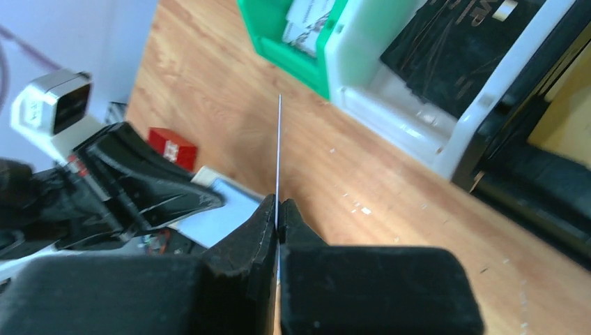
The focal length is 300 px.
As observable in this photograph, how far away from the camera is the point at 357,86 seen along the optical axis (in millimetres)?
264

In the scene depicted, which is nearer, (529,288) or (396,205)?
(529,288)

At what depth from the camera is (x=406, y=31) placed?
24.6 cm

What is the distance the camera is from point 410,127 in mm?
222

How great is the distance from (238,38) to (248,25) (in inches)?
4.14

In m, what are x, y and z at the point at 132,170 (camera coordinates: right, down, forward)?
(-0.144, 0.004, 0.267)

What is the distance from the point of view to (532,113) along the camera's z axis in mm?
201

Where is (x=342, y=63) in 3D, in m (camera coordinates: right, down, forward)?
(0.040, -0.080, 0.236)

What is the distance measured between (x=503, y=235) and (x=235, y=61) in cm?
35.7

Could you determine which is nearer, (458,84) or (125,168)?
(458,84)

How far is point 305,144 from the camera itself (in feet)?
1.100

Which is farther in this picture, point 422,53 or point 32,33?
point 32,33

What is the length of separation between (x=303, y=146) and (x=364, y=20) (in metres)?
0.150

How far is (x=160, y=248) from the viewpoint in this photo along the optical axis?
526 millimetres

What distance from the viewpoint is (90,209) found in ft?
0.933

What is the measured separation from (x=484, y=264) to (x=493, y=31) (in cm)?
17.3

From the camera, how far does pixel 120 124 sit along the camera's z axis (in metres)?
0.284
